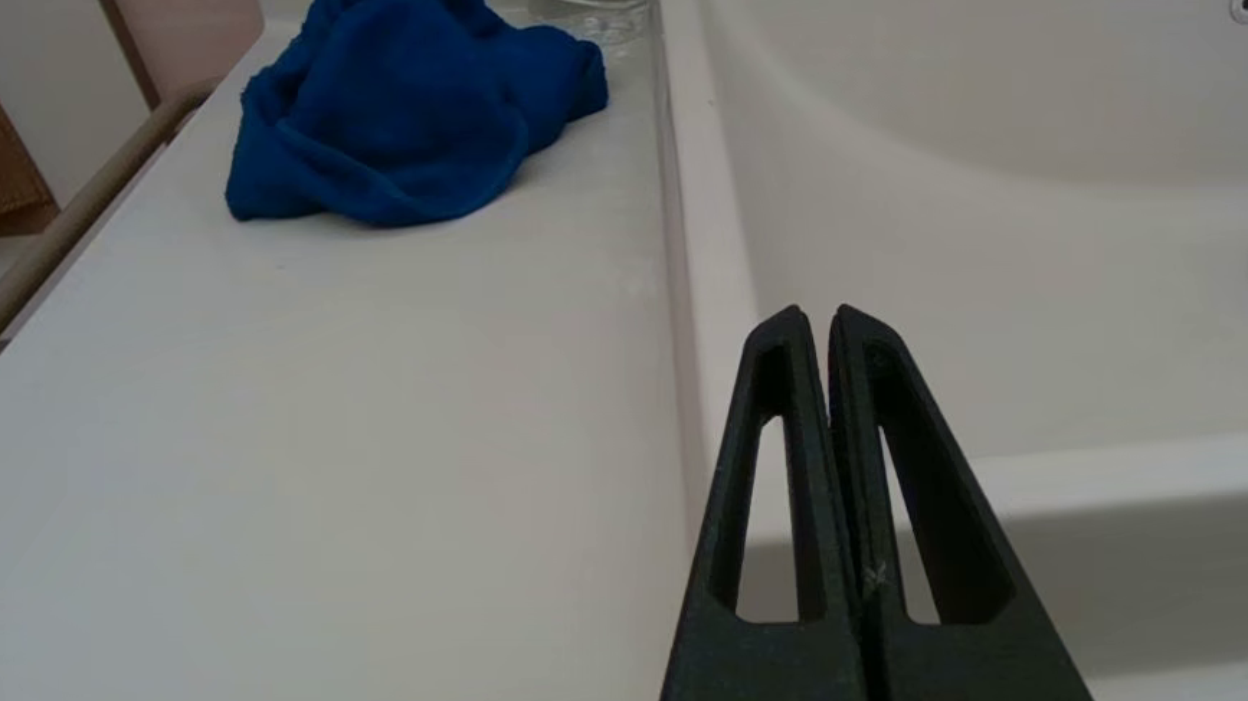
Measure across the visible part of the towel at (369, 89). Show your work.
Real size: about 9.3 cm
Endpoints: (301, 28), (492, 199)
Apparent size = sqrt((492 - 301)^2 + (199 - 28)^2) = 256 px
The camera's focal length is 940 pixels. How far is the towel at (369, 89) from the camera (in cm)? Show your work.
Depth = focal length * real size / apparent size = 940 * 9.3 / 256 = 34.1 cm
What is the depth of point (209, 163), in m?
0.390
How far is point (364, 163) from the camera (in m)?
0.354
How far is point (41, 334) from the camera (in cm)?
30.6
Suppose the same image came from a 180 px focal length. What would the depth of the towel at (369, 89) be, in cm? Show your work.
Depth = focal length * real size / apparent size = 180 * 9.3 / 256 = 6.5 cm
